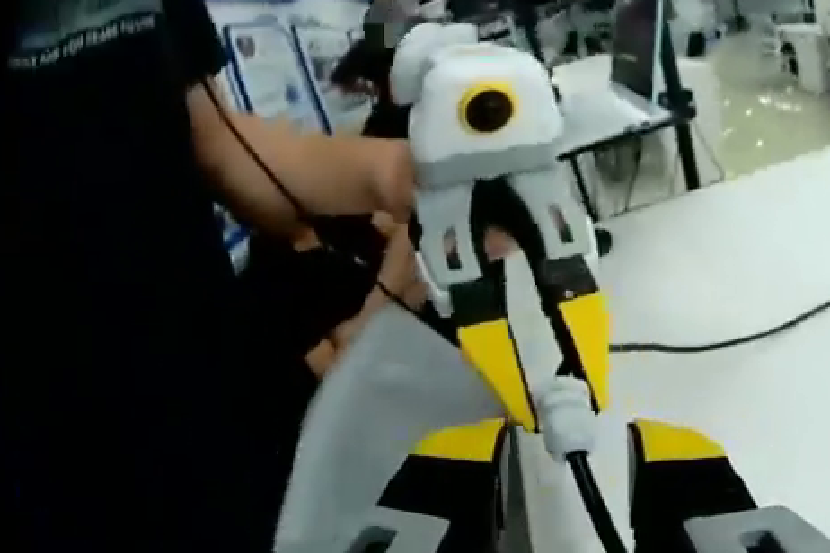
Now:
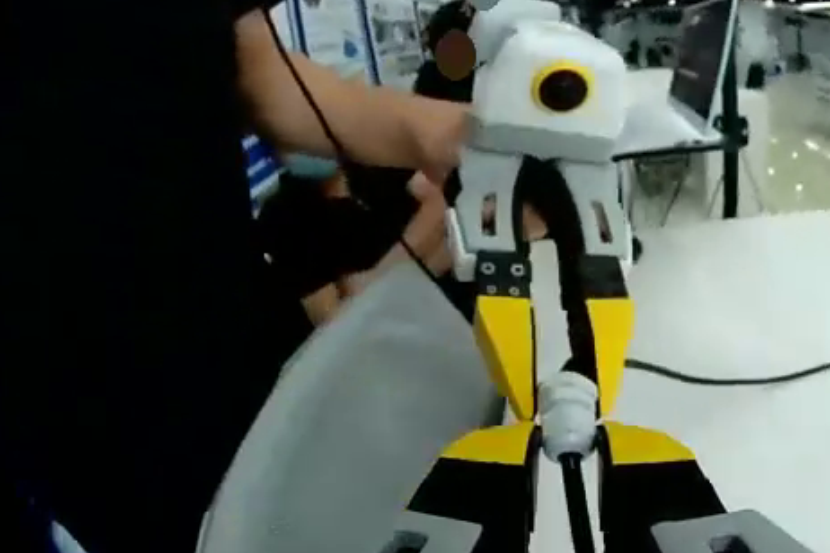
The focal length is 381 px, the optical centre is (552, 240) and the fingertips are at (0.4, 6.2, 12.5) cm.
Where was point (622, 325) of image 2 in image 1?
[598, 319]
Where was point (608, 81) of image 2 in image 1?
[531, 92]
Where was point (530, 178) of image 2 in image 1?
[485, 200]
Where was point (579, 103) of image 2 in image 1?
[508, 119]
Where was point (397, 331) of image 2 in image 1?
[395, 373]
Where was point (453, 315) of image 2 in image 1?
[444, 346]
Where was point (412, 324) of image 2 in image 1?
[407, 364]
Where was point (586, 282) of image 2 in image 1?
[554, 288]
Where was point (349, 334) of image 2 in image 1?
[351, 386]
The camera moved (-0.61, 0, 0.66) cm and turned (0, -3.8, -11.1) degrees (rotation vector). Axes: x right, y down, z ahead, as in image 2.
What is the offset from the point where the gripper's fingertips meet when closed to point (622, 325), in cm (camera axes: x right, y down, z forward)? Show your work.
Match in image 1: (598, 319)
Lens distortion: too large to triangulate
Depth: about 16.2 cm
Right of the camera: about 3.1 cm
Down from the camera: about 3.7 cm
From the fingertips = (right, down, depth) - fingertips = (3.1, 3.7, 16.2) - (0.4, 6.2, 12.5) = (2.7, -2.5, 3.7) cm
Between the fingers? no
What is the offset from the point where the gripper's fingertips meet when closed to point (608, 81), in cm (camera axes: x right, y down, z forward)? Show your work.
Match in image 1: (531, 92)
Lens distortion: too large to triangulate
Depth: about 15.7 cm
Right of the camera: about 2.5 cm
Down from the camera: about -7.0 cm
From the fingertips = (right, down, depth) - fingertips = (2.5, -7.0, 15.7) - (0.4, 6.2, 12.5) = (2.1, -13.2, 3.2) cm
Between the fingers? no
